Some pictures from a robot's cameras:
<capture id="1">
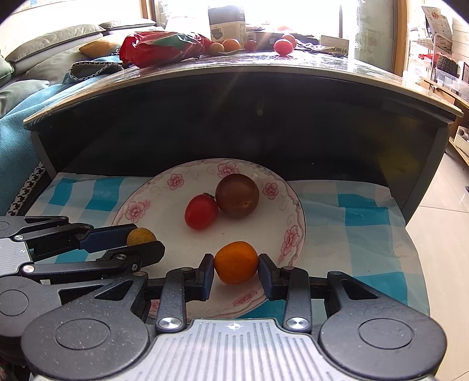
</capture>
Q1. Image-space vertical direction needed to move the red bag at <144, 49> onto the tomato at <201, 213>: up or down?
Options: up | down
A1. down

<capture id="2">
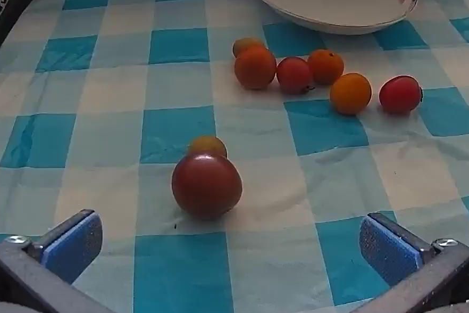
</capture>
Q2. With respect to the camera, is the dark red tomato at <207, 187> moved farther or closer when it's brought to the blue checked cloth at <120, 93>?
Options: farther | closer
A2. farther

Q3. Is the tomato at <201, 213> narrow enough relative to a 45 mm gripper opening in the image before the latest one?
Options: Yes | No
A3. Yes

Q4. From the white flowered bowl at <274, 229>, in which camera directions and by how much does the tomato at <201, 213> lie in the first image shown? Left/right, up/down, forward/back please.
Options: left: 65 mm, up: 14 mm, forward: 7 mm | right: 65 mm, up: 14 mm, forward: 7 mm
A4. left: 65 mm, up: 14 mm, forward: 7 mm

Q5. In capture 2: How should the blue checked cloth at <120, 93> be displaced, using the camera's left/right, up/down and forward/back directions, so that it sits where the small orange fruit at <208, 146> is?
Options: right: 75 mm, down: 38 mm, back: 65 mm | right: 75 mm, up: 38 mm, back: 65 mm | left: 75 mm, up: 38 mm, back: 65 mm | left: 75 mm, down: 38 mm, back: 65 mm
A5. right: 75 mm, down: 38 mm, back: 65 mm

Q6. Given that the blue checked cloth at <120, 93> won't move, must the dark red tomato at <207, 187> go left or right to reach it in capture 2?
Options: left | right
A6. left

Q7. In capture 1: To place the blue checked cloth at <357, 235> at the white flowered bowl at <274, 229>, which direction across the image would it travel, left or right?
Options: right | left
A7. left

